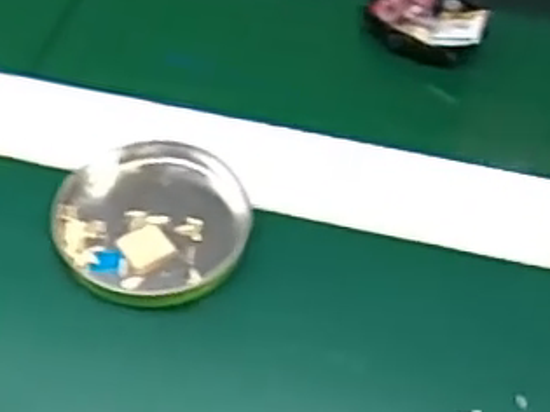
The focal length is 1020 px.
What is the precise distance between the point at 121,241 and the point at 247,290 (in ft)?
0.15

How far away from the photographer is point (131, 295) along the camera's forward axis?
0.35 m

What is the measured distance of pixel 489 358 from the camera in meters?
0.33

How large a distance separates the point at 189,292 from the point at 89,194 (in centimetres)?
5.2

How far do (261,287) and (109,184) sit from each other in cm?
6.8

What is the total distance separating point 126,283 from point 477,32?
0.17 metres

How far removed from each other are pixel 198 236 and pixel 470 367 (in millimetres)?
103

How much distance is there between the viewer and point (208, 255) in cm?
35.2

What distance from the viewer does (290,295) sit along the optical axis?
1.140ft

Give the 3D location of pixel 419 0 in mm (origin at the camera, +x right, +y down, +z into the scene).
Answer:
(62, -88, 438)

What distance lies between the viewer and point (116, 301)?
34.5 cm

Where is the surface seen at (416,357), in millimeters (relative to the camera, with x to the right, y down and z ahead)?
(46, 50, 335)

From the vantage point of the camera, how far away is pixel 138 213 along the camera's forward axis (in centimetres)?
36.1

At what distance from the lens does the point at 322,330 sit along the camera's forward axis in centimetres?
34.0

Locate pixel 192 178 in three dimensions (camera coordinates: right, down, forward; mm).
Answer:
(-30, -10, 375)

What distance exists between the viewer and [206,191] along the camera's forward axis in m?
0.37

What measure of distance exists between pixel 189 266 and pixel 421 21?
6.13 inches

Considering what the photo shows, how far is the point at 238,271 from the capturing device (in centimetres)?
35.3
